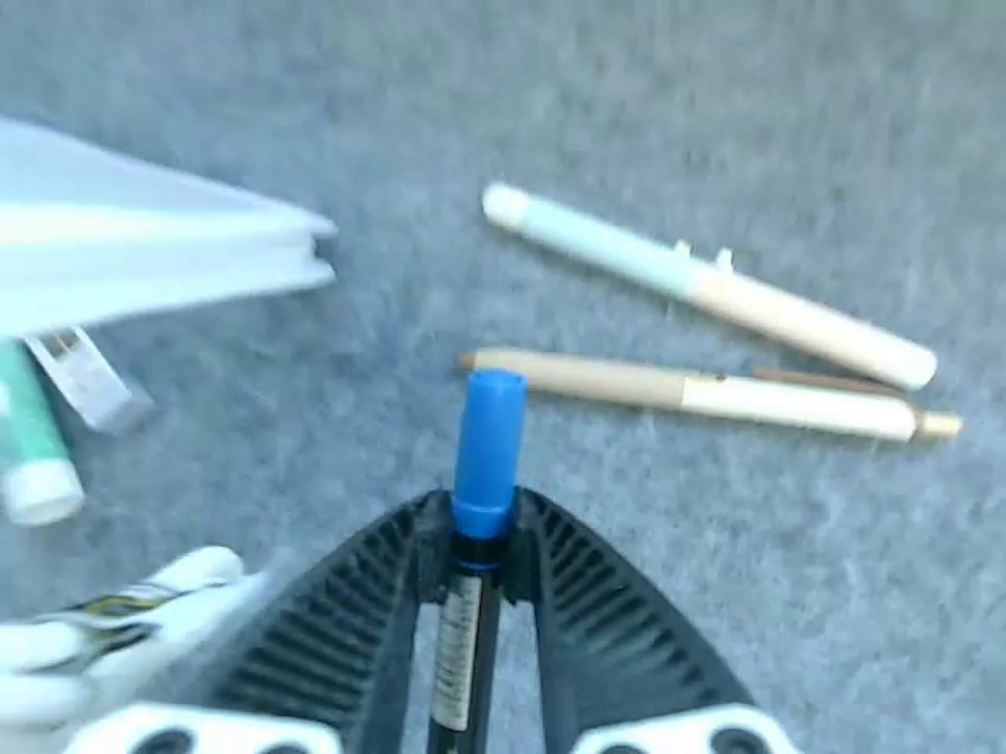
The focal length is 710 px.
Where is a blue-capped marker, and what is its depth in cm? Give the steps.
Location: (489, 429)
Endpoints: (477, 540), (498, 370)
Span in the image = sqrt((498 - 477)^2 + (540 - 370)^2) = 171 px
Physical span ≈ 2.9 cm
Distance from the camera = focal length * physical span / span in the image = 710 * 2.9 / 171 = 12.0 cm
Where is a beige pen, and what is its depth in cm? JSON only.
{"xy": [708, 398], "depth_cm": 20.7}
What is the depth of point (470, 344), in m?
0.23
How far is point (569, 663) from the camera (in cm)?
8.7
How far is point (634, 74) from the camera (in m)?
0.24
